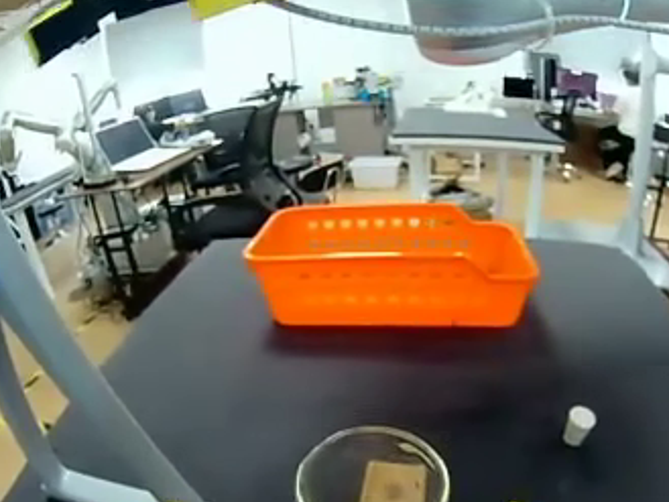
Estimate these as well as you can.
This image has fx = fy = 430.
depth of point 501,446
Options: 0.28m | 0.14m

0.28m

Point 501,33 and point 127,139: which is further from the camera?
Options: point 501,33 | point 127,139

point 127,139

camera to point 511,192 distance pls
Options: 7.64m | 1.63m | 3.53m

3.53m

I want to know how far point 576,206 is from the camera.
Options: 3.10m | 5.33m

3.10m

